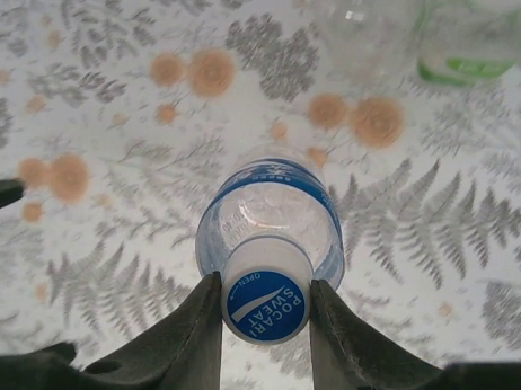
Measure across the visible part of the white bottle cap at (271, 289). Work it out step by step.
Physical span ≈ 2.7 cm
Opposite edges: (222, 286), (309, 293)
Apparent span = sqrt((309 - 222)^2 + (293 - 286)^2) = 87 px
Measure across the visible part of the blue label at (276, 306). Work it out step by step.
Physical span ≈ 2.4 cm
Opposite edges: (227, 306), (305, 306)
Apparent span = 305 - 227 = 78 px
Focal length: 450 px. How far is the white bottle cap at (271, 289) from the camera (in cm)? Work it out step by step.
Depth = focal length * physical span / apparent span = 450 * 2.7 / 87 = 14.0 cm
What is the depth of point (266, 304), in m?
0.115
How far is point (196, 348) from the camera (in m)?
0.085
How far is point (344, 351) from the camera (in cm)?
8.2
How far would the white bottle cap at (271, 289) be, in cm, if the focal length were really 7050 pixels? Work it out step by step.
Depth = focal length * physical span / apparent span = 7050 * 2.7 / 87 = 218.8 cm
